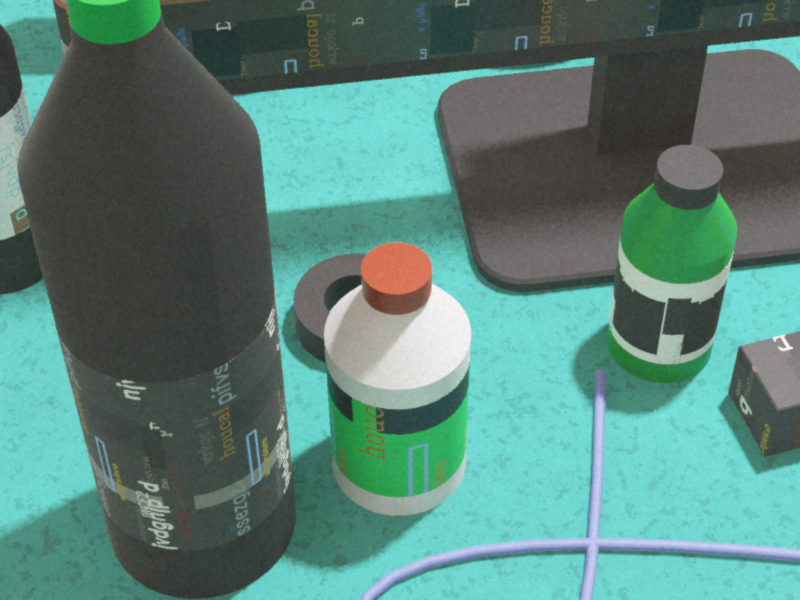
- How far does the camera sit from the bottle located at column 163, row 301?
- About 57.3 centimetres from the camera.
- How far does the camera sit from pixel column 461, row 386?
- About 70.4 centimetres from the camera.
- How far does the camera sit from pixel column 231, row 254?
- About 57.5 centimetres from the camera.
